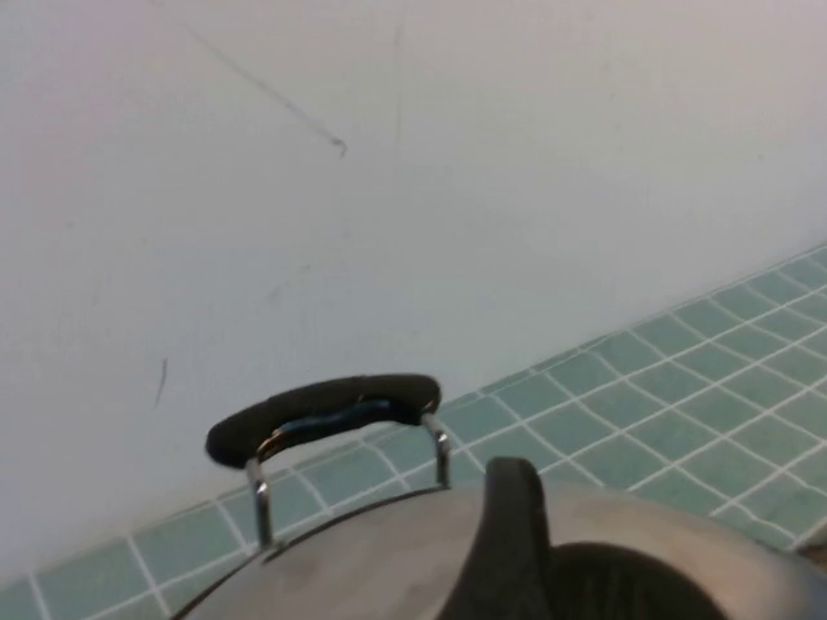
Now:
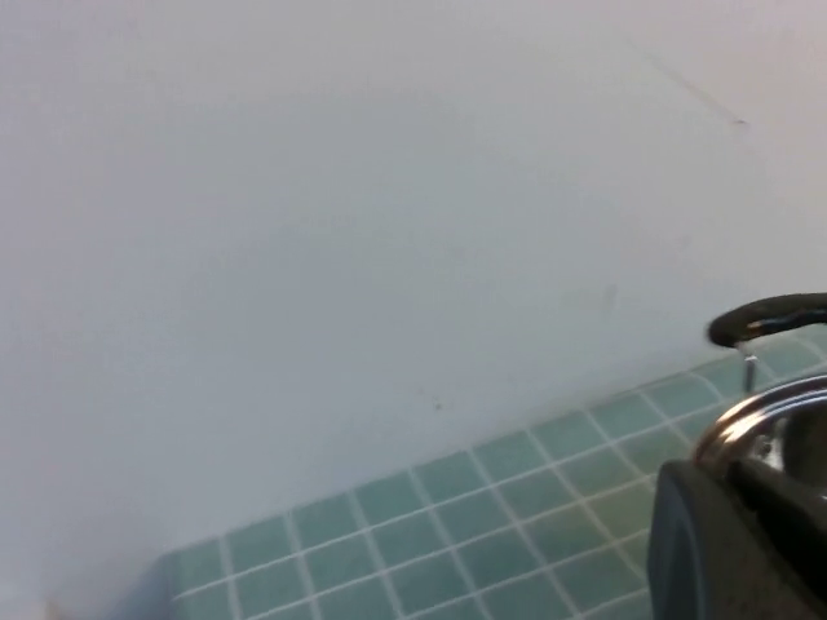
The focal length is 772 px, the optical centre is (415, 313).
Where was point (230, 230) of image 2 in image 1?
out of view
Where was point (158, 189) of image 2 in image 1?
out of view
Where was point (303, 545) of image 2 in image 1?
out of view
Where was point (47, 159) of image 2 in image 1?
out of view
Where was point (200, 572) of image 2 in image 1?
out of view
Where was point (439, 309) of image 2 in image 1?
out of view
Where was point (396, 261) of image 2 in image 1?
out of view
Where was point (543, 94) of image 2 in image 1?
[22, 112]
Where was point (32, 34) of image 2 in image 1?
out of view
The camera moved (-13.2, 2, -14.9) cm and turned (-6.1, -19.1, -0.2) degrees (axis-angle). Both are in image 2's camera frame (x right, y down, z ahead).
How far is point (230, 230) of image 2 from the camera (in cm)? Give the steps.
In image 1: out of view, so can't triangulate
Depth ~ 47.6 cm
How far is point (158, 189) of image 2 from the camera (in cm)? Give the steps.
In image 1: out of view, so can't triangulate
Depth ~ 45.1 cm
